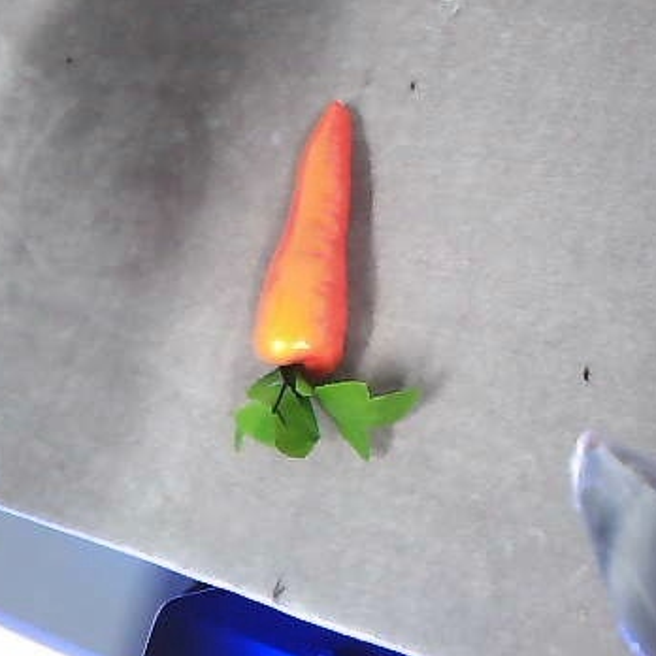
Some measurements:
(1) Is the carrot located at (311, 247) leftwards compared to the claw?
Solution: no
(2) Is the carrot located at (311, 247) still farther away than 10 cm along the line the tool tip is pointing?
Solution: yes
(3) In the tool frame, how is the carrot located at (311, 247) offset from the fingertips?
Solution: right 1.1 cm, down 4.8 cm and forward 25.1 cm
